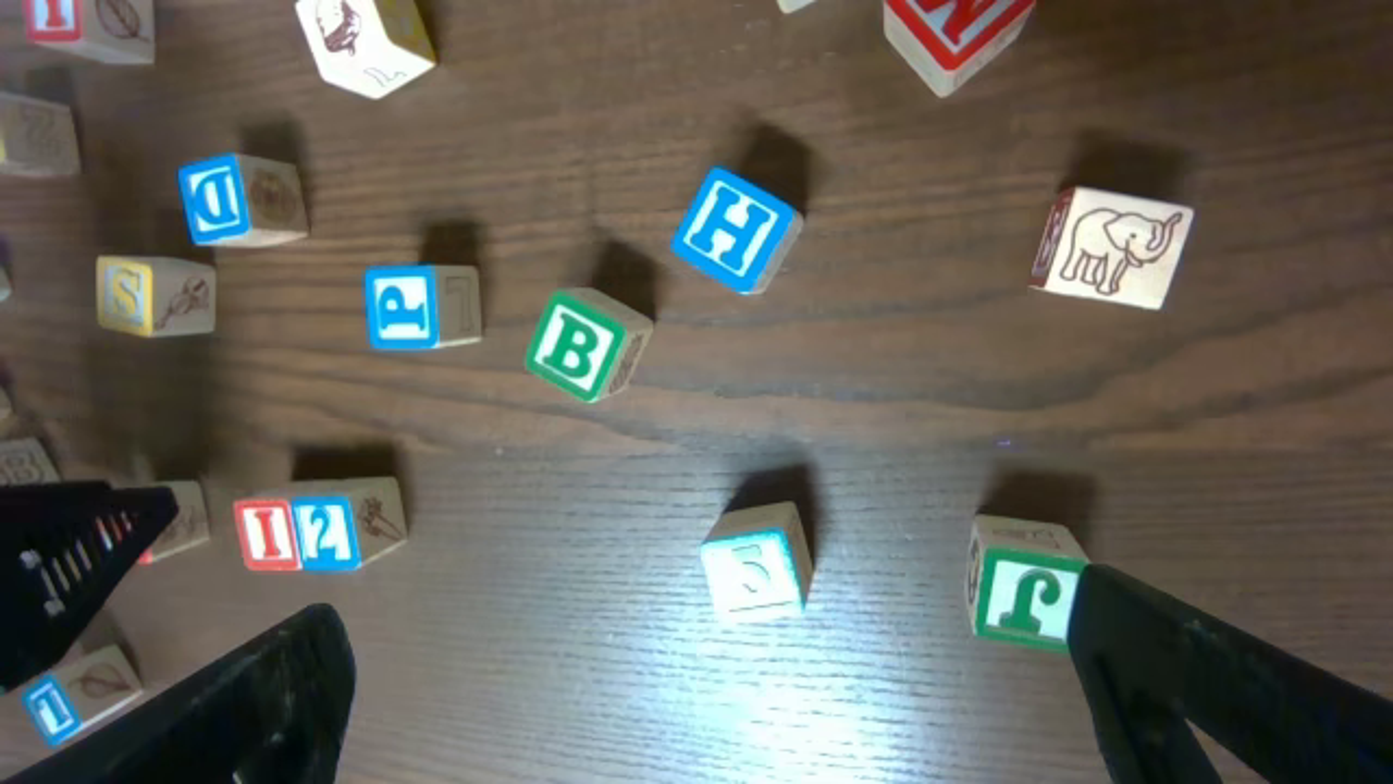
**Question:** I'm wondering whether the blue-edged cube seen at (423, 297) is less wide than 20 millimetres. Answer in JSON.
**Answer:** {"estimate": false}

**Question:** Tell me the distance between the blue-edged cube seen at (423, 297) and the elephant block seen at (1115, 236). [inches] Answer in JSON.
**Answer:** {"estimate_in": 8.7}

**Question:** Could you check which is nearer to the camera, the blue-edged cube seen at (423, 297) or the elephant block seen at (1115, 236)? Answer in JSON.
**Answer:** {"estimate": "elephant block"}

